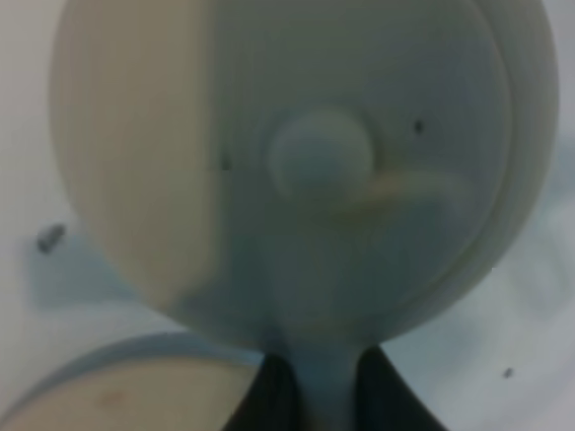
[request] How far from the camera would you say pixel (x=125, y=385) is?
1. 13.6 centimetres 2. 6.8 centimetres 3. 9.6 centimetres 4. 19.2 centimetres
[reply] 4.
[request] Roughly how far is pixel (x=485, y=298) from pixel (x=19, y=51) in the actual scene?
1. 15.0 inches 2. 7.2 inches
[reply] 2.
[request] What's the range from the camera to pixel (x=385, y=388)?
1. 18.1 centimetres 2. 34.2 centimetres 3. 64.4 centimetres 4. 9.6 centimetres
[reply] 4.
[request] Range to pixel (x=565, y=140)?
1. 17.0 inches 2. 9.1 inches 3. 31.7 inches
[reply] 2.
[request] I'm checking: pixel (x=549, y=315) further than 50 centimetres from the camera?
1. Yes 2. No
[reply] 2.
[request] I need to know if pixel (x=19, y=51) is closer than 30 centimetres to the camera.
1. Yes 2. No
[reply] 1.
